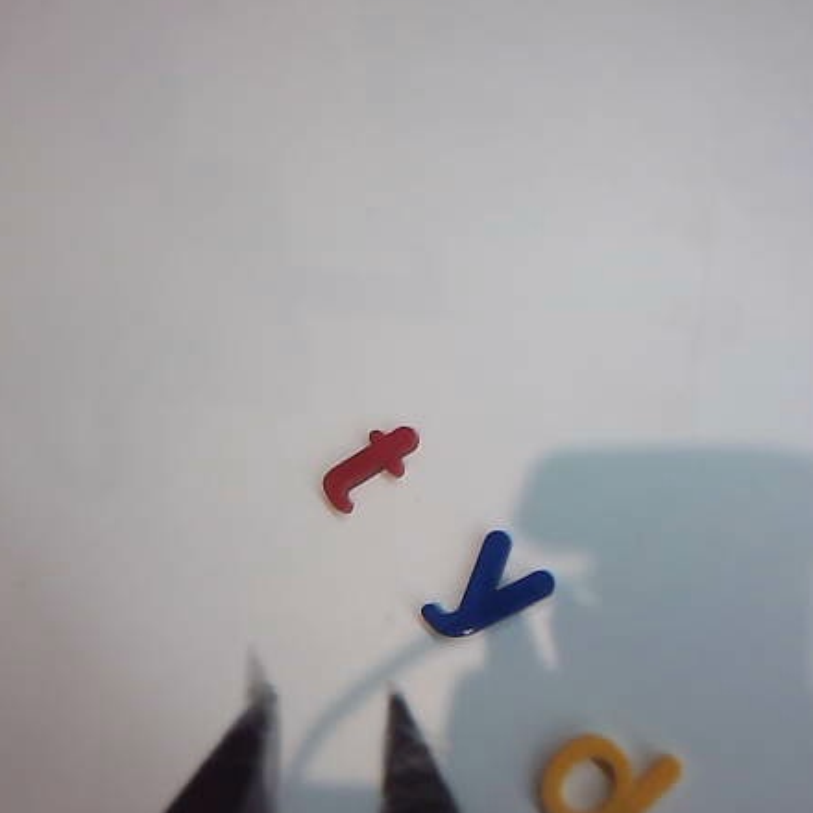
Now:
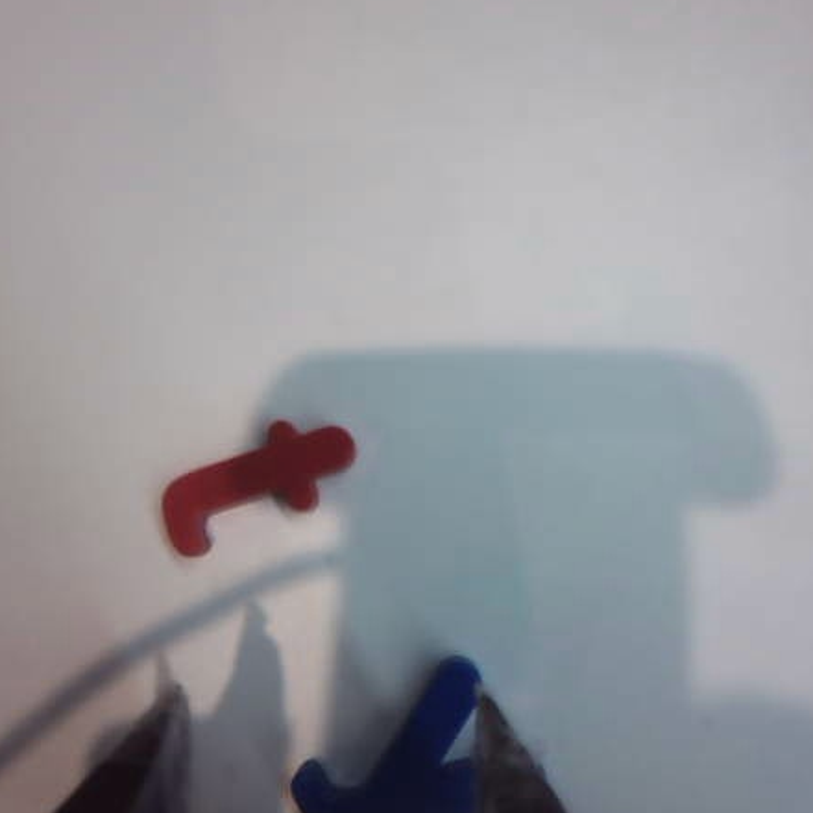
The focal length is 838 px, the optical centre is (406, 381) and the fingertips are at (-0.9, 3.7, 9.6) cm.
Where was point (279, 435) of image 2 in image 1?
[375, 437]
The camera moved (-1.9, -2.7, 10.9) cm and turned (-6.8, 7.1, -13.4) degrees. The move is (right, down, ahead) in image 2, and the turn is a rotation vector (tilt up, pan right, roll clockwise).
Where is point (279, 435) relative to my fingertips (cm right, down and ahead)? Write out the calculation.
Match in image 1: (375, 437)
Lens distortion: small
With the camera's turn undone = (375, 437) rotated by (6.8, -7.1, 13.4) degrees = (270, 317)
Shift in y = 317 - 435 = -118 px
Pixels from centre = 317 - 381 = -64 px
Depth = (focal length * move down - pixels from centre * move ahead) / shift = (838 * (-2.7) - (-64) * 10.9) / (-118) = (-2262.6 - (-697.6)) / (-118) = -1565 / (-118) = 13.3 cm
Right of the camera = (x - centre x) * depth / focal length = (279 - 406) * 13.3 / 838 = -2.0 cm
Down from the camera = (y - centre y) * depth / focal length = (435 - 381) * 13.3 / 838 = 0.9 cm
From the fingertips = (right, down, depth) - fingertips = (-2.0, 0.9, 13.3) - (-0.9, 3.7, 9.6) = (-1.1, -2.8, 3.7) cm
Is that point where the fingertips would close? no
